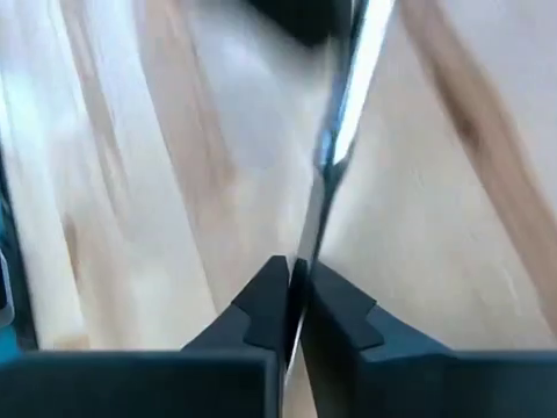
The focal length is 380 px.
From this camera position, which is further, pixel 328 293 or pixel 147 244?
pixel 147 244

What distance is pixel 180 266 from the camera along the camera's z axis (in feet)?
0.438

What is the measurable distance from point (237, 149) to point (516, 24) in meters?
0.076

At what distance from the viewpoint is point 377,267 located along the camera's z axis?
97 mm

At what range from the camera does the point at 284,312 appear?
7.0 centimetres

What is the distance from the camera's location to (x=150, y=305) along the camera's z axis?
0.143 metres

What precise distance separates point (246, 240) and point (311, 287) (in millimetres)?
39

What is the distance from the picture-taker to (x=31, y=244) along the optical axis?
199mm

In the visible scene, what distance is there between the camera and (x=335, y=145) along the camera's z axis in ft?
0.332

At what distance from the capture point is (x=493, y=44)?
8.2 cm

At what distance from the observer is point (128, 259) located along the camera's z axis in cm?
15.0

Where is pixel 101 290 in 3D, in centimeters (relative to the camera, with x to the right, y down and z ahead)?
(-7.8, 3.6, 16.1)

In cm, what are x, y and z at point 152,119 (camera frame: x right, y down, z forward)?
(-4.8, -3.4, 14.1)

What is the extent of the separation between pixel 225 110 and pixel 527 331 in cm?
10.0

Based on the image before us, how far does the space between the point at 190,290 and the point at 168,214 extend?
0.029 meters

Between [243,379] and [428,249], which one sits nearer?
[243,379]

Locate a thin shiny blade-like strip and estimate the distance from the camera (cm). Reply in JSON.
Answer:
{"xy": [332, 138], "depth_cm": 10.2}

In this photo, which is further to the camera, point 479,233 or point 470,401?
point 479,233
